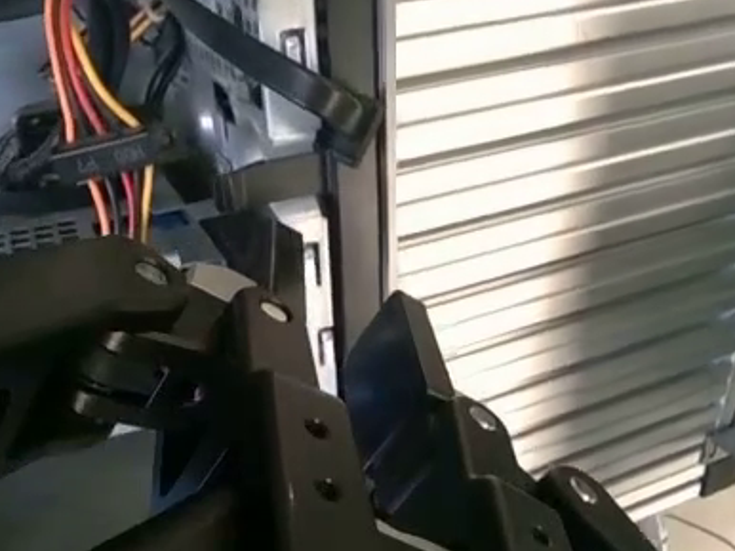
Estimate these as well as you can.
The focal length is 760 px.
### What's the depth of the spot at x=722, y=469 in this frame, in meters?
0.627 meters, roughly.

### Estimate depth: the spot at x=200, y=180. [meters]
About 0.240 meters.

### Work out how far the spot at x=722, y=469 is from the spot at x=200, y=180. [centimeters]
Around 55.0 centimeters, point to point.

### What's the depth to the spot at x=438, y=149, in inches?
I'd estimate 15.1 inches.

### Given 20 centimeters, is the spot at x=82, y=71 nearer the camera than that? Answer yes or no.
yes

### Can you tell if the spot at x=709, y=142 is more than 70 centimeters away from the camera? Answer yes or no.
no

